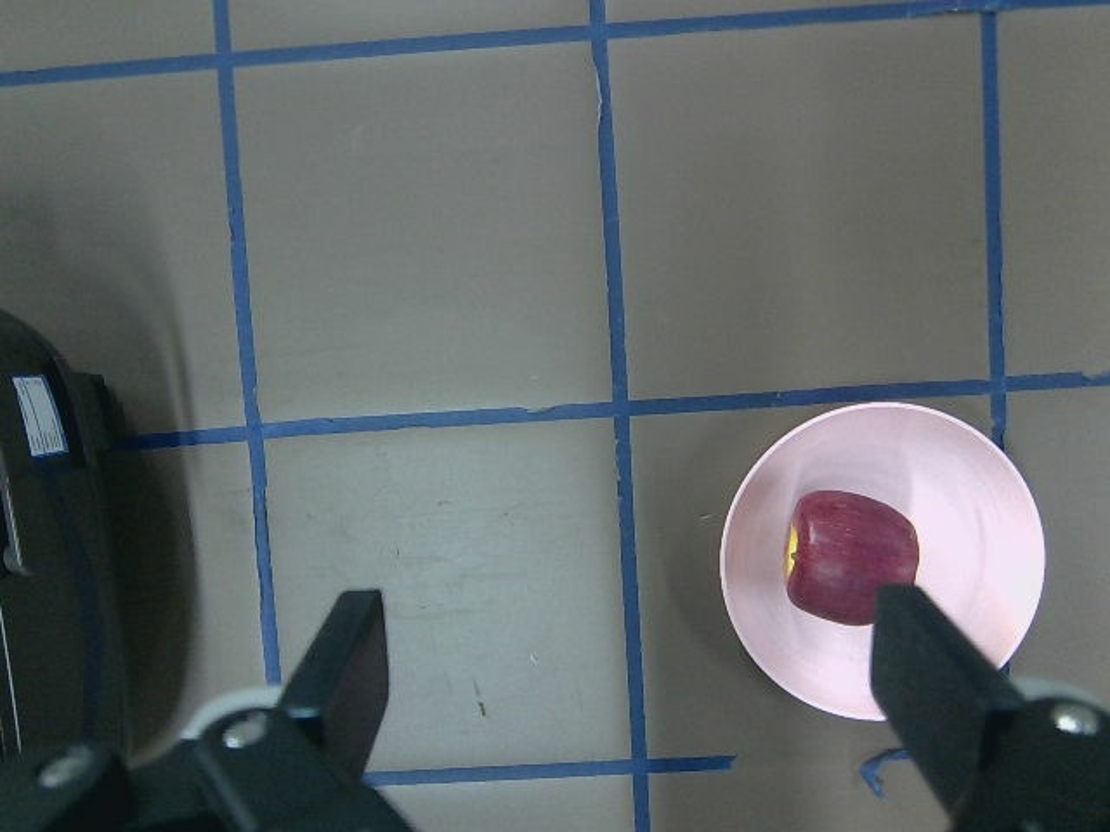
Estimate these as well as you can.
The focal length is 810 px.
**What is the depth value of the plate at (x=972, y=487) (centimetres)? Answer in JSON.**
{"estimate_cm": 51.2}

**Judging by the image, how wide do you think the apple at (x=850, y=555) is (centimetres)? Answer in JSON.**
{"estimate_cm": 6.5}

